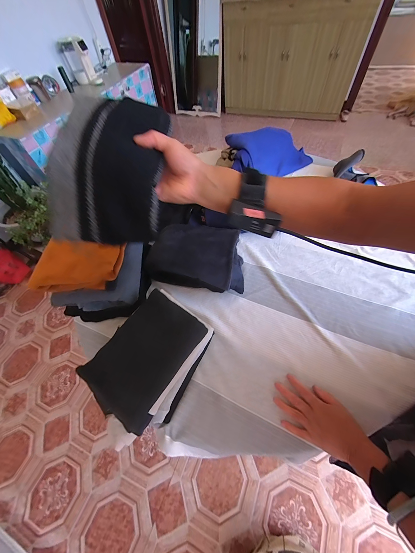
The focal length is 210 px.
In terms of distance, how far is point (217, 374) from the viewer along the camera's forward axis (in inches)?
18.28

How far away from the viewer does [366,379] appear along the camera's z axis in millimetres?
430

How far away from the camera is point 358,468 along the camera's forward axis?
345 mm

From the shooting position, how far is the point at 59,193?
260 mm

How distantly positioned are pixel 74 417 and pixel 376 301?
1.44 m

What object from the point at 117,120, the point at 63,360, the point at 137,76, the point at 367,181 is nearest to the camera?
the point at 117,120

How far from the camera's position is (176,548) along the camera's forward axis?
2.664 feet

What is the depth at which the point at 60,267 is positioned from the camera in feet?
1.25

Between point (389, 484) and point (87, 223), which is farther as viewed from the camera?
point (389, 484)

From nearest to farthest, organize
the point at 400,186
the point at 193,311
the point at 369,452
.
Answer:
the point at 400,186
the point at 369,452
the point at 193,311

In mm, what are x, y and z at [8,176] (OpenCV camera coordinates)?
(-1299, -656, 1374)

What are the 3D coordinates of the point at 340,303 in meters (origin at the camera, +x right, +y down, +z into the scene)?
(0.332, 0.067, 0.525)

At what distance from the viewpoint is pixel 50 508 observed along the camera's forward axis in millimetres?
899

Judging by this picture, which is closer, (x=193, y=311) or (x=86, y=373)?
(x=86, y=373)

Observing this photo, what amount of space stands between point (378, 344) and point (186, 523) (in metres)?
1.04

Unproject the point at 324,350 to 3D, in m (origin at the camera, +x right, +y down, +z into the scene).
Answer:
(0.261, 0.166, 0.467)

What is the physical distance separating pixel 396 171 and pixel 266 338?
234.5cm

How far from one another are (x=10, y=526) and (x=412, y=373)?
1495 millimetres

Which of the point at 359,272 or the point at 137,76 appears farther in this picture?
the point at 137,76

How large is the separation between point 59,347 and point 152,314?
124.4cm

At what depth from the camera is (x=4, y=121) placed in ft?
4.71

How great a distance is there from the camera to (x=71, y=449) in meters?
1.03

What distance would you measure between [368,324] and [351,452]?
26.5cm
